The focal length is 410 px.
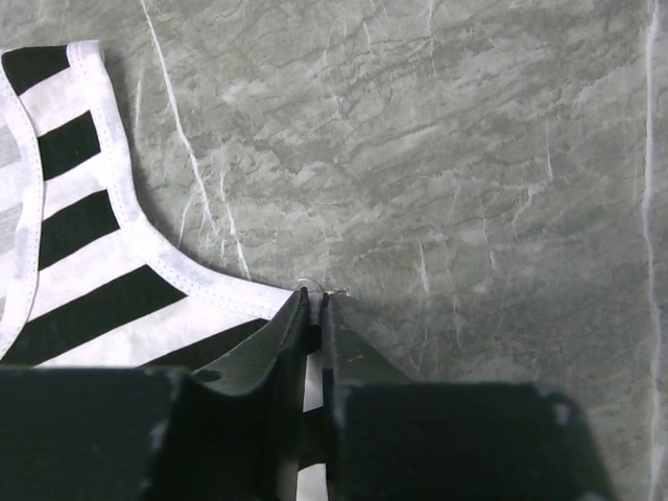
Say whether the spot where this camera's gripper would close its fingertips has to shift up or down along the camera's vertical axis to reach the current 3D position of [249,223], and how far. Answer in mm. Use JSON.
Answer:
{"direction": "up", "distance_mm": 29}

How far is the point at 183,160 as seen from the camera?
173mm

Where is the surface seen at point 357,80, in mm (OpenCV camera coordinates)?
(10, -68, 162)

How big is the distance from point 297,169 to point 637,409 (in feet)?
0.474

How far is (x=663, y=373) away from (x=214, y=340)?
15.6 cm

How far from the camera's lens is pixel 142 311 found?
0.545 ft

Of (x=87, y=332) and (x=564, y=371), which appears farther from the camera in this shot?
(x=87, y=332)

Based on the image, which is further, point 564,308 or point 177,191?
point 177,191

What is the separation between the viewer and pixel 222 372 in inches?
3.03

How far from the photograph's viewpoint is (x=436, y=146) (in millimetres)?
153

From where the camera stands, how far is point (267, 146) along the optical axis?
0.544 feet

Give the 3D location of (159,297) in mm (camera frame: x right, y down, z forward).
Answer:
(-70, 18, 165)

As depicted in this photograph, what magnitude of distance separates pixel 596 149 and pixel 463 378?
9.3cm

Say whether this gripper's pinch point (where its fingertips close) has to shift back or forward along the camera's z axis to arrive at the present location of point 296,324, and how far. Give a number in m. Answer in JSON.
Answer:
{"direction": "back", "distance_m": 0.039}

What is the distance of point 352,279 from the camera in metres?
0.154

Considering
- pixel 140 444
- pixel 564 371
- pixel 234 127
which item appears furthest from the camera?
pixel 234 127

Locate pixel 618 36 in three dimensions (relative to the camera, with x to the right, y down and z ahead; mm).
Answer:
(102, -78, 145)

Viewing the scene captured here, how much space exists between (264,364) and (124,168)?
0.437ft

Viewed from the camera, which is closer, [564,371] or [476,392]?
[476,392]

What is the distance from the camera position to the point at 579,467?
29 millimetres

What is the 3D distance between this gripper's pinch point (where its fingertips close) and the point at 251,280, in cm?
3.0

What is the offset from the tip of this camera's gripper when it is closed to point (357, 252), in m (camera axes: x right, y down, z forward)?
(0.015, -0.018, 0.005)

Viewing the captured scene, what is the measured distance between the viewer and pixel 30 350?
173mm

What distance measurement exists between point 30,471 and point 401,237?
134mm

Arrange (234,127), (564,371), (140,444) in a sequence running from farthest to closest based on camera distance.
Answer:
1. (234,127)
2. (564,371)
3. (140,444)

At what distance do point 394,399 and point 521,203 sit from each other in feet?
0.435

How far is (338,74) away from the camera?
6.43 inches
